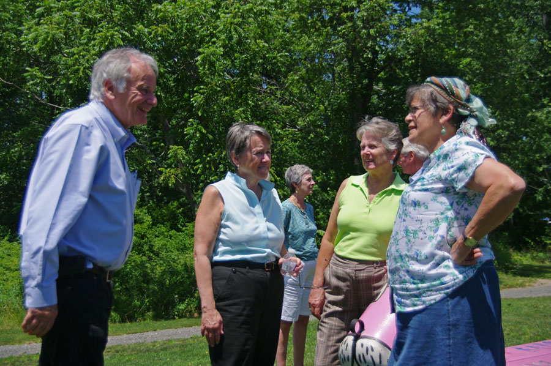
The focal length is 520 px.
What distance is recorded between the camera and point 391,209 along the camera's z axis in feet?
12.2

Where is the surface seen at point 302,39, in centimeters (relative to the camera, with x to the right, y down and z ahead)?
(79, -415, 1491)

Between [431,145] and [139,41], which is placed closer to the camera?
[431,145]

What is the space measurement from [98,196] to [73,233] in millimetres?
183

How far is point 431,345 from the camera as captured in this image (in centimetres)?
231

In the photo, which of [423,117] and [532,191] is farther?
[532,191]

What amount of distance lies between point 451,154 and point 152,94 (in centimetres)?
147

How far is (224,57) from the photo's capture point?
1231cm

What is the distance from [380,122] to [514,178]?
5.97ft

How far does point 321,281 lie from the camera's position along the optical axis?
12.9ft

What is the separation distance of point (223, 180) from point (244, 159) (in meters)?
0.20

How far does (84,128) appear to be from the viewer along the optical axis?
217 centimetres

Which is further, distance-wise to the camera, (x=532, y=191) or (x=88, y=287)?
(x=532, y=191)

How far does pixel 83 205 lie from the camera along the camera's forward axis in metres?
2.08

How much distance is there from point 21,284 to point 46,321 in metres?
11.5

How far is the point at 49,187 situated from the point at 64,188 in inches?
2.1

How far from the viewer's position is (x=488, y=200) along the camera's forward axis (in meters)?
2.21

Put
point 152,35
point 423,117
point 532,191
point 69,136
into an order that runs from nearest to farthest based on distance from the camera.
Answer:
point 69,136 < point 423,117 < point 152,35 < point 532,191

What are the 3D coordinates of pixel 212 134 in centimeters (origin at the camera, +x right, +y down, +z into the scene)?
(-149, -113, 1215)

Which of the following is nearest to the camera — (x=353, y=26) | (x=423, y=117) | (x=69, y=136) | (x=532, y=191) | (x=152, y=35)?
(x=69, y=136)

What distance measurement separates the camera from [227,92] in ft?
39.9

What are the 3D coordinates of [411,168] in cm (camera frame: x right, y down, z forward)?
(121, -13, 460)

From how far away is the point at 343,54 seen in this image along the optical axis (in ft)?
49.5
